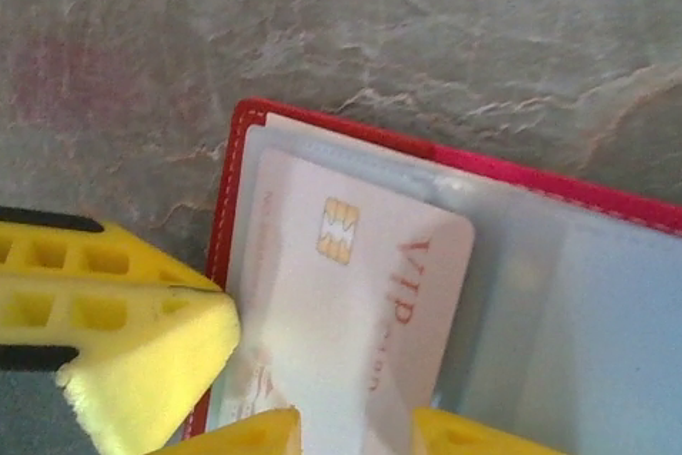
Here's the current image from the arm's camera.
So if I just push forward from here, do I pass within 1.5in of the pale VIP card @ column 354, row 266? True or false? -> True.
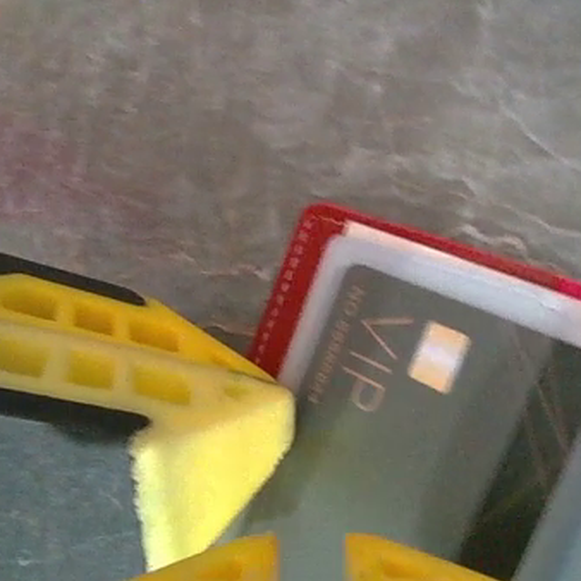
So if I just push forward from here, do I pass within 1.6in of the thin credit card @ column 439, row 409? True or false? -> True.
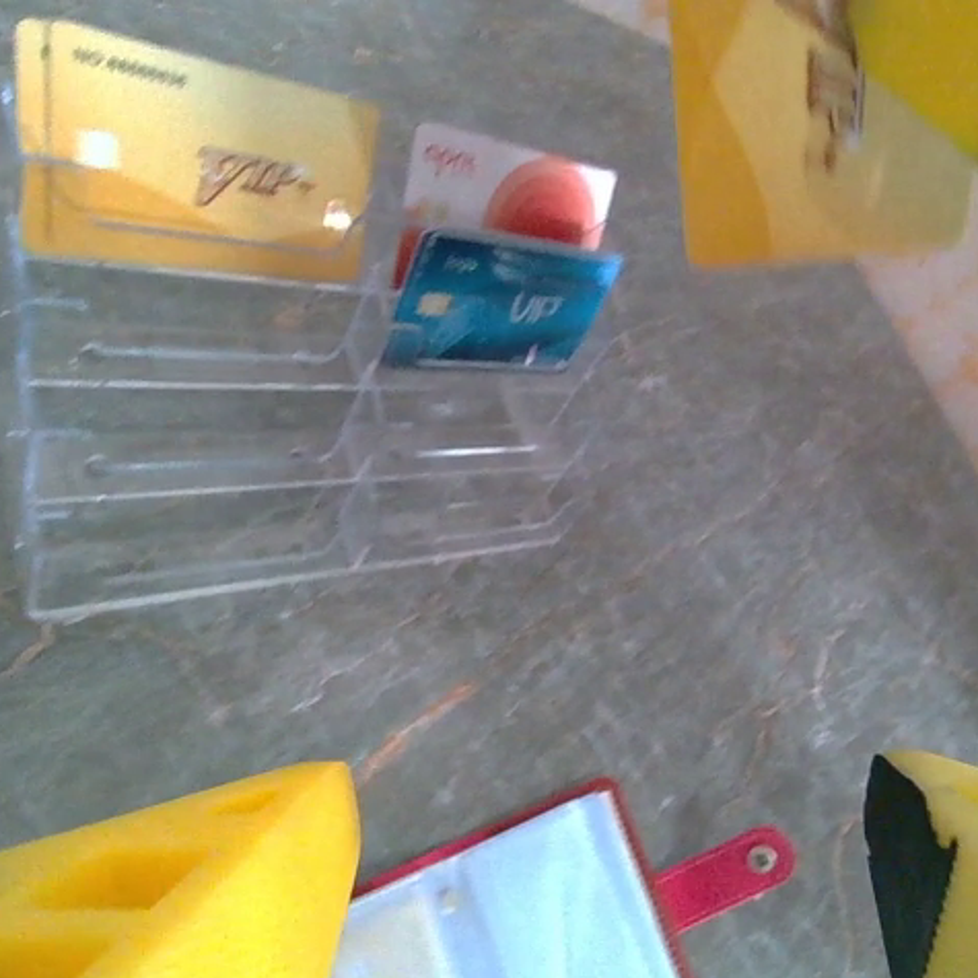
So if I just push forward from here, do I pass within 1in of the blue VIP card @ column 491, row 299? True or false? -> False.
